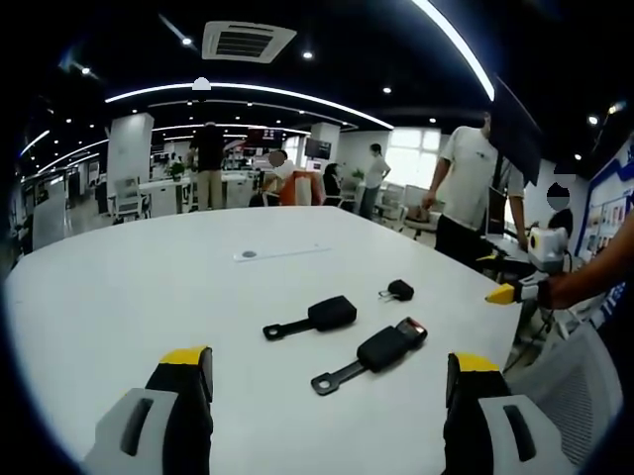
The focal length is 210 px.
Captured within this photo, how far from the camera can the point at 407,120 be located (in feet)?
14.661

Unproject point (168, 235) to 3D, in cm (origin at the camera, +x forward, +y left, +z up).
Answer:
(62.0, 58.7, 8.0)

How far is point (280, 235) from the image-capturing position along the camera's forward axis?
0.748 meters

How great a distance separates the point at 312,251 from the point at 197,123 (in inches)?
252.87

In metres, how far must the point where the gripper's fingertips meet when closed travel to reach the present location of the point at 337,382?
0.160

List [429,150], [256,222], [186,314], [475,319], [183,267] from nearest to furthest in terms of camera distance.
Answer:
[186,314], [475,319], [183,267], [256,222], [429,150]

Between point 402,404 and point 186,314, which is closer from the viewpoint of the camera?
point 402,404

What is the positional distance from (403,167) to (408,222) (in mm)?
3166

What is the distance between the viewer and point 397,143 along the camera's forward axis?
5112 millimetres

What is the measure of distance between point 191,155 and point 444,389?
140.79 inches

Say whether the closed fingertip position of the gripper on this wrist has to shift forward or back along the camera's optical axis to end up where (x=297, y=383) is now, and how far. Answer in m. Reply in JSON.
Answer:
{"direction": "forward", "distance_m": 0.117}

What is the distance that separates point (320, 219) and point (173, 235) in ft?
2.224

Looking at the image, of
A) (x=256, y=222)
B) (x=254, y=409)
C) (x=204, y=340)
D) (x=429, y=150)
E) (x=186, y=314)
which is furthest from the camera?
(x=429, y=150)

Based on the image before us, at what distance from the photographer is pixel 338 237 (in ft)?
2.608

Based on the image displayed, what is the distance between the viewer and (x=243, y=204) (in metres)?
3.444

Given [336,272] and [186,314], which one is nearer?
[186,314]

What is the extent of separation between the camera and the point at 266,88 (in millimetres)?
3331

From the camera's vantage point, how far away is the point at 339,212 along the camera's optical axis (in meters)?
1.287

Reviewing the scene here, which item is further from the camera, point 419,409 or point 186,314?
point 186,314

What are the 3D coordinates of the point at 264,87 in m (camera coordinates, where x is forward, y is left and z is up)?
(3.272, 1.340, 3.611)

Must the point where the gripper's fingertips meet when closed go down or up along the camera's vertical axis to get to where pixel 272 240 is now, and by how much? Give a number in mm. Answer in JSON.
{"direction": "up", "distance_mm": 110}

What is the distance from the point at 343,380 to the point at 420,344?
161 millimetres

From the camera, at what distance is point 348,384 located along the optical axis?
240 mm

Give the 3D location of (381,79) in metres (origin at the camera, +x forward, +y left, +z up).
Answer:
(2.937, -1.080, 3.471)

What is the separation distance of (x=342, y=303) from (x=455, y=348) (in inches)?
9.14

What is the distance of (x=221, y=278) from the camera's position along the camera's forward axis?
0.428 meters

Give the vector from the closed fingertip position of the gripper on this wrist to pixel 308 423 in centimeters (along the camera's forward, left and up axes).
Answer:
(6.6, 2.4, -12.9)
